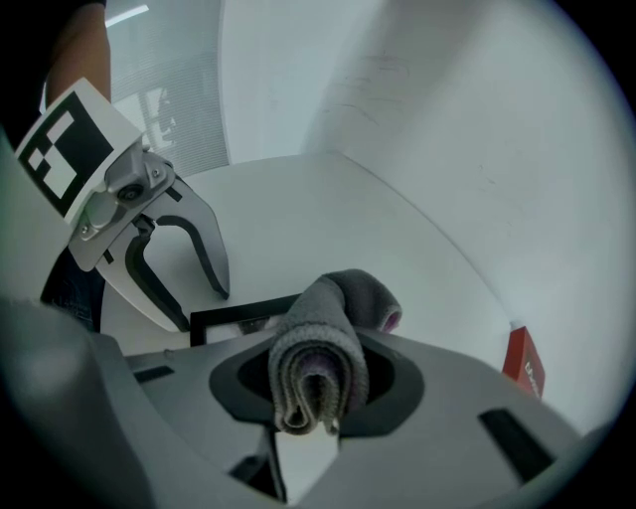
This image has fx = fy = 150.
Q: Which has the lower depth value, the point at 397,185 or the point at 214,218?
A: the point at 214,218
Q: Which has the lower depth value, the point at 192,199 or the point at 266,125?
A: the point at 192,199
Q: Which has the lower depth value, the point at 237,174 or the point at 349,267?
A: the point at 349,267
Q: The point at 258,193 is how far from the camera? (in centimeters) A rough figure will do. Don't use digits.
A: twenty-five centimetres
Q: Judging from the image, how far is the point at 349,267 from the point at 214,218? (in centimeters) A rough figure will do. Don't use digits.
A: sixteen centimetres
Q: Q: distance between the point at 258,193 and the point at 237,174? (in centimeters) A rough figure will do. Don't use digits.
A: ten centimetres
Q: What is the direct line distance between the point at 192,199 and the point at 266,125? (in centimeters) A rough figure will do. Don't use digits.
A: ninety-six centimetres
